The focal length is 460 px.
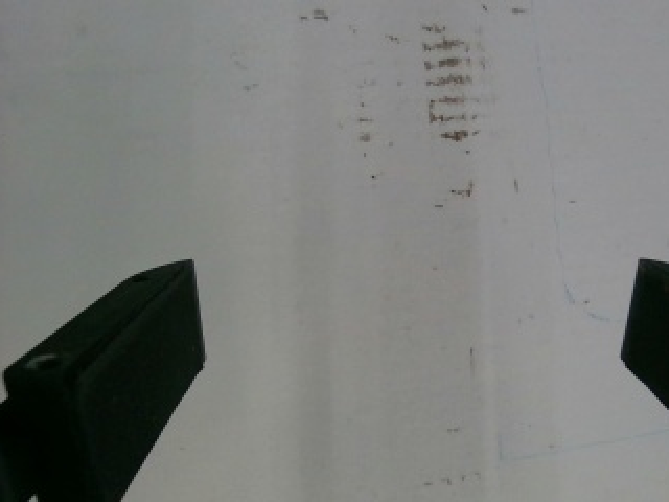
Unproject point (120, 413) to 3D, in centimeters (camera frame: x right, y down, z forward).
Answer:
(-3.1, 2.4, 7.0)

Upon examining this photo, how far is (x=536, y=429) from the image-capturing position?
0.256 m

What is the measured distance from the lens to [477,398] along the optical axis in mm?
253

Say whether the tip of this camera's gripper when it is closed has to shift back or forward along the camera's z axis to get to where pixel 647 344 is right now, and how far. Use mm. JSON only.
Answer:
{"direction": "back", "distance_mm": 26}

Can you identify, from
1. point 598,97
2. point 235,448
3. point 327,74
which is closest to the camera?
point 235,448

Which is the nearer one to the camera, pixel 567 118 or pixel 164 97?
pixel 164 97

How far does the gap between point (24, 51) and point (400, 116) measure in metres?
0.194

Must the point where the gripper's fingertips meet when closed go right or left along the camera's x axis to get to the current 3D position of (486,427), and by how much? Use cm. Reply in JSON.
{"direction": "right", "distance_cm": 6.9}

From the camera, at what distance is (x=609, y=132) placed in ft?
0.911

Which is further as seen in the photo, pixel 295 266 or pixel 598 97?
pixel 598 97

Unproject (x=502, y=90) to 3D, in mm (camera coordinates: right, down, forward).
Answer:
(103, -98, 270)

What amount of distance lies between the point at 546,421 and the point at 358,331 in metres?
0.125

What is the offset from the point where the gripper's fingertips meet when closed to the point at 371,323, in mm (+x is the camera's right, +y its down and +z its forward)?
(2, 33, 138)

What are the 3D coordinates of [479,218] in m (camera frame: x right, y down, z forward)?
(0.086, -0.019, 0.262)

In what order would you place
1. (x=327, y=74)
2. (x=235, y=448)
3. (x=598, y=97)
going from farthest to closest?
(x=598, y=97) → (x=327, y=74) → (x=235, y=448)

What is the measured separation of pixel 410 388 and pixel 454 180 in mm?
121

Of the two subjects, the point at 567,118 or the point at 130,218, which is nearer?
the point at 130,218

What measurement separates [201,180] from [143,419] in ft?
0.602

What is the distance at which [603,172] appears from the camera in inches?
10.82

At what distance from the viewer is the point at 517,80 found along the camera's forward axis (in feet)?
0.891

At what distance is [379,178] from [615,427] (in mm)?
208

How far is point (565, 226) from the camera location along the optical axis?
269 millimetres

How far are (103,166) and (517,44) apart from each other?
0.248 m

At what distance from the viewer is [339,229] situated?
25.1 cm

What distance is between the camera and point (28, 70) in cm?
23.7

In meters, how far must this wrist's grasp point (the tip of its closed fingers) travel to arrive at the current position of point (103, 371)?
0.069

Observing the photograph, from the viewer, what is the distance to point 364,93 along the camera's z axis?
258mm
